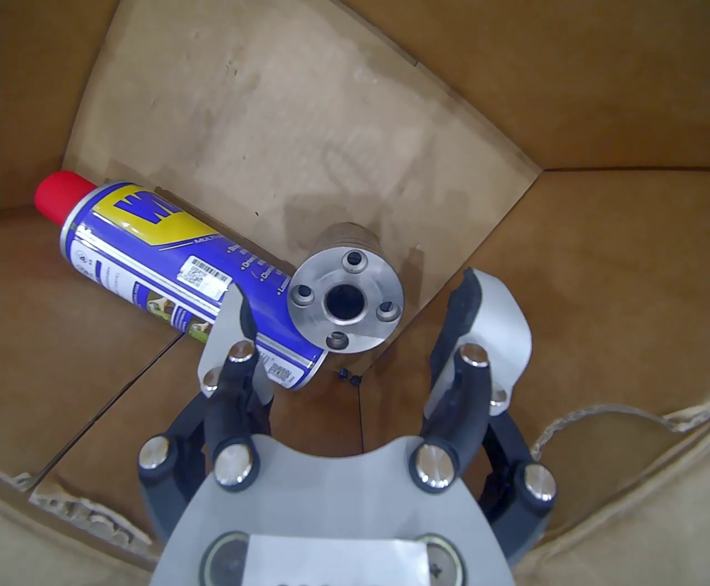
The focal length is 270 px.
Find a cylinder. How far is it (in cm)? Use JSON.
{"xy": [346, 296], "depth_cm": 12.5}
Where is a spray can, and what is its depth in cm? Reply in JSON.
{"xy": [136, 244], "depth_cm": 13.8}
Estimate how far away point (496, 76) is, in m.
0.123
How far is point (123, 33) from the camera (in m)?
0.151
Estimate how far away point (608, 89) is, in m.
0.087
